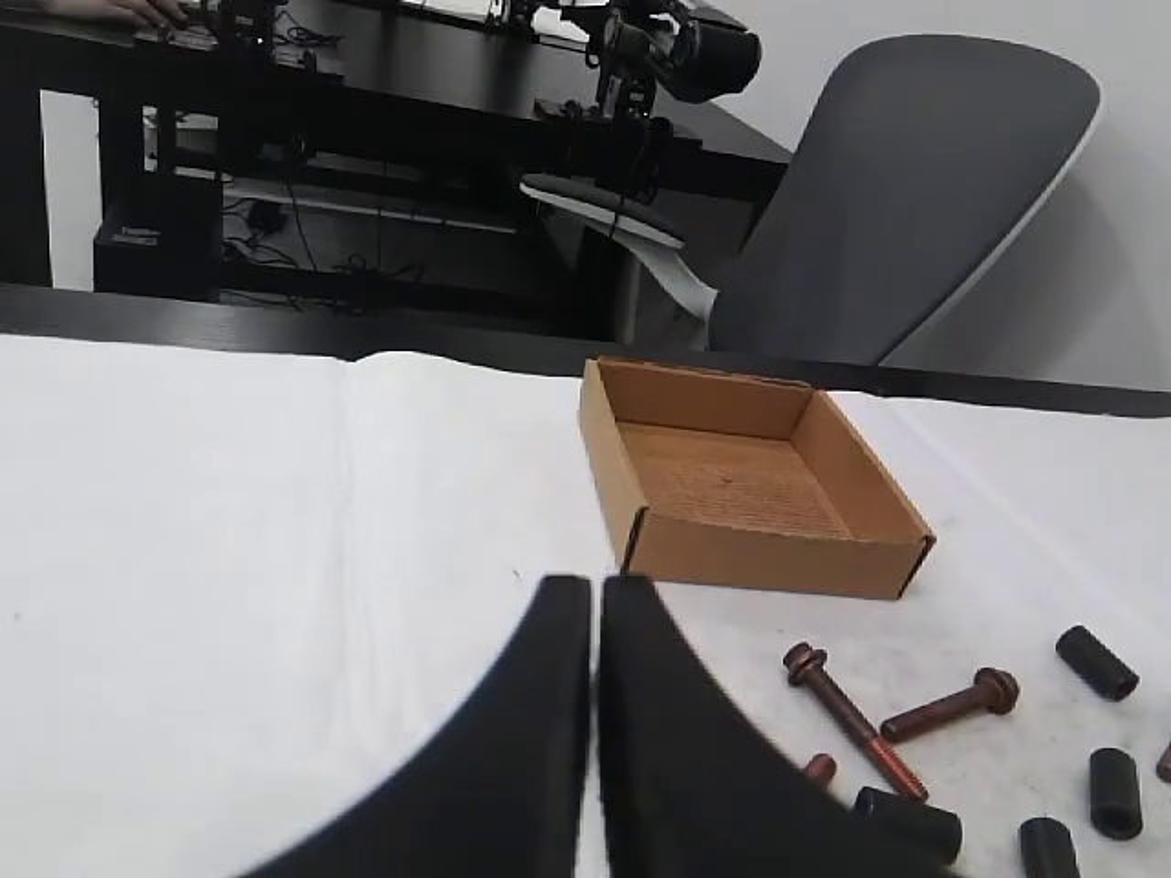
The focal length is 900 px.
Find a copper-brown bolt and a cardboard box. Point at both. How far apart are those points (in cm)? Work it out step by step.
Copper-brown bolt: at (802, 659), depth ≈ 37.6 cm
Cardboard box: at (738, 480), depth ≈ 51.8 cm
Gap in the image plane ≈ 6.2 cm
Depth gap = 51.8 − 37.6 = 14.2 cm
Straight-line distance = √(gap in the image plane² + depth gap²) = √(6.2² + 14.2²) = 15.5 cm
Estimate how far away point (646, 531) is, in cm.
40.4
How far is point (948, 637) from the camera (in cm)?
43.5
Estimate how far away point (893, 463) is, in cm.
58.6
